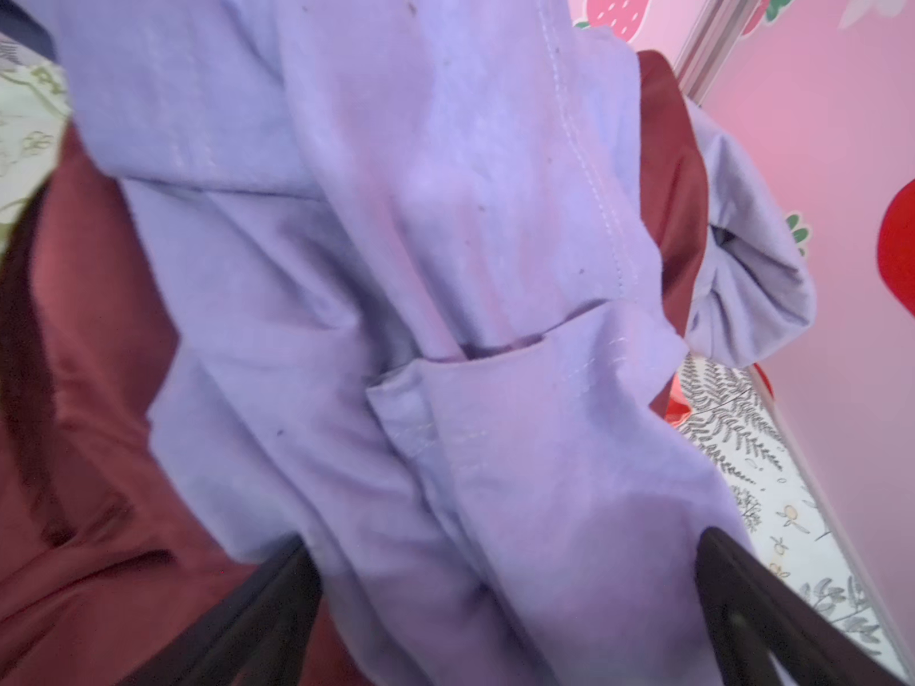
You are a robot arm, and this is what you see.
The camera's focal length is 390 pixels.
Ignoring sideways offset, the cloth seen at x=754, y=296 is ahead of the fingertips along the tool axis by 15 centimeters.
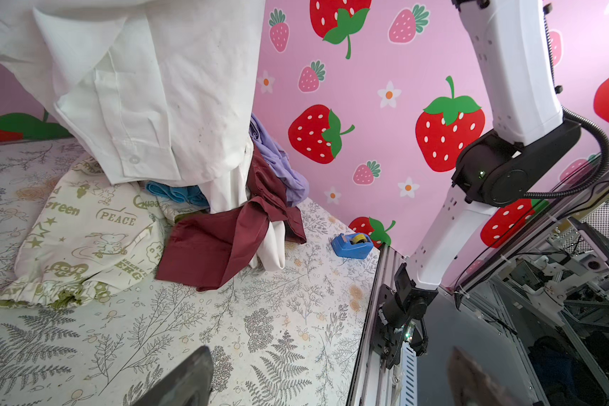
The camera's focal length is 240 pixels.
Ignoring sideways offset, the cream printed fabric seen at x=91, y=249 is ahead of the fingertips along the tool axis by 22 centimeters.
